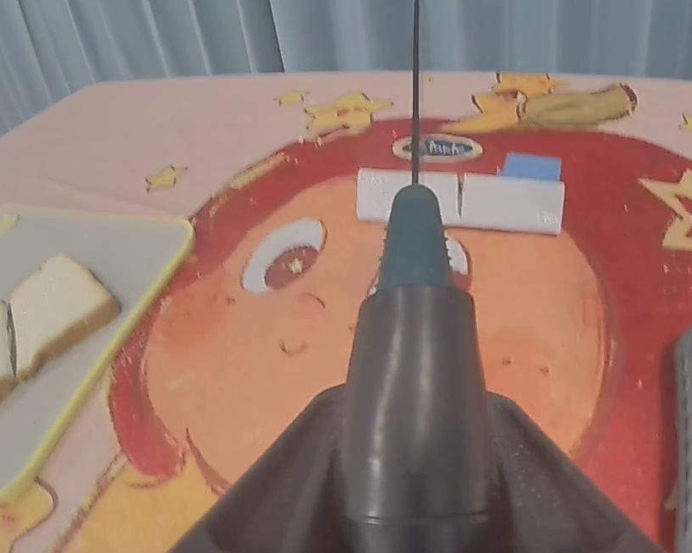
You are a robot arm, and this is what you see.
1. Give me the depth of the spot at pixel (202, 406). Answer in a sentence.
From the lens, the spot at pixel (202, 406) is about 192 millimeters away.
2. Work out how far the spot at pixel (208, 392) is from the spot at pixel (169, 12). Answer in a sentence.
The Euclidean distance from the spot at pixel (208, 392) to the spot at pixel (169, 12) measures 1268 millimeters.
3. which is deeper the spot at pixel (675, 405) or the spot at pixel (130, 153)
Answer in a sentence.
Of the spot at pixel (675, 405) and the spot at pixel (130, 153), the more distant from the viewpoint is the spot at pixel (130, 153).
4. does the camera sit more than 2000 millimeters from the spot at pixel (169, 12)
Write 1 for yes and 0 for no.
0
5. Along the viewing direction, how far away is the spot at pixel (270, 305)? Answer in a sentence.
The spot at pixel (270, 305) has a depth from the camera of 226 millimeters.
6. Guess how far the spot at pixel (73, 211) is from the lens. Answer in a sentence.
The distance between the camera and the spot at pixel (73, 211) comes out to 329 millimeters.
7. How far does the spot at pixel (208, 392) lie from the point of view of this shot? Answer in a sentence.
The spot at pixel (208, 392) is at a depth of 197 millimeters.
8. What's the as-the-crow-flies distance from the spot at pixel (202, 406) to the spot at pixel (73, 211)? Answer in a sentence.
The spot at pixel (73, 211) lies at a distance from the spot at pixel (202, 406) of about 231 millimeters.
